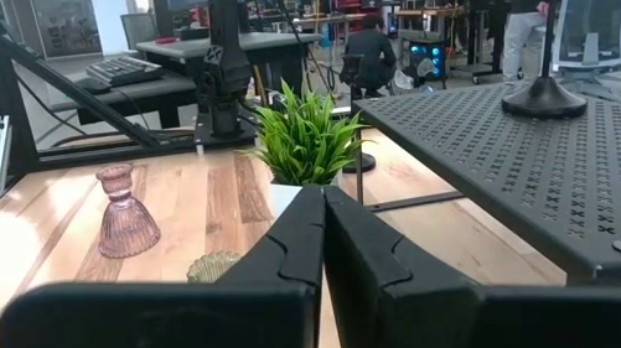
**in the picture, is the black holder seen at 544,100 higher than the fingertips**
yes

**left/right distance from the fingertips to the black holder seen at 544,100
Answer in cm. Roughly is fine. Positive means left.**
-22

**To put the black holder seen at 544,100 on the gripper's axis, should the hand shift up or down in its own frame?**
down

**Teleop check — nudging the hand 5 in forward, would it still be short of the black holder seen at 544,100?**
yes

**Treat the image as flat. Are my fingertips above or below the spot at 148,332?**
above

